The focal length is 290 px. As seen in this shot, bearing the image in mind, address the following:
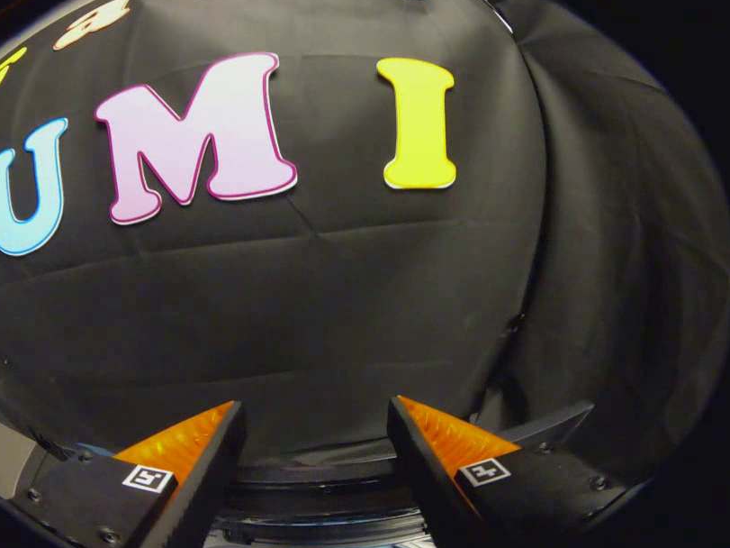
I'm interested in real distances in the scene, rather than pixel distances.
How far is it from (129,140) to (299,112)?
12.16 inches

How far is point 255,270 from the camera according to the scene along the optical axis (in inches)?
19.30

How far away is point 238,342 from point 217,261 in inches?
7.41

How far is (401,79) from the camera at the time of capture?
0.432 metres

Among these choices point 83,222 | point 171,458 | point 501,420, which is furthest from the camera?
point 501,420

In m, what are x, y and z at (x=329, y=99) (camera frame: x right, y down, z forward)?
(-0.044, -0.344, 0.421)

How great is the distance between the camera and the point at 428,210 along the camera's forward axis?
54.0 cm

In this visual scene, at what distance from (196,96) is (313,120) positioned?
0.213 metres

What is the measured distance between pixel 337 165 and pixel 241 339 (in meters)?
0.411

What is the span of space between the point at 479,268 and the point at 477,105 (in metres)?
0.403

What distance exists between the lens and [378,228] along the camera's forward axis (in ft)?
1.728

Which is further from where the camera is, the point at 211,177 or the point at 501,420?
the point at 501,420

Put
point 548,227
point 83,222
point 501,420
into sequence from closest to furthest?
point 83,222 → point 548,227 → point 501,420

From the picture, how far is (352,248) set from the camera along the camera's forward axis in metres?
0.525

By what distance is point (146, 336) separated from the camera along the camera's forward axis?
46.4 cm

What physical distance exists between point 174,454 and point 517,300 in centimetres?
75.6

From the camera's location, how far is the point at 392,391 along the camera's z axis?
0.668m

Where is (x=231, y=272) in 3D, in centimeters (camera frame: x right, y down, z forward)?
(-23.2, -0.4, 48.0)

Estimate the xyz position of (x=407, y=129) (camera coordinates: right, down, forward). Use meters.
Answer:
(0.087, -0.298, 0.472)

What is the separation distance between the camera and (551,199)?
0.559 m

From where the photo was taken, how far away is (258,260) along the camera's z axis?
0.487m

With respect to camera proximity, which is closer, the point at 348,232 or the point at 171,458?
the point at 171,458

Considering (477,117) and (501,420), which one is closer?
(477,117)
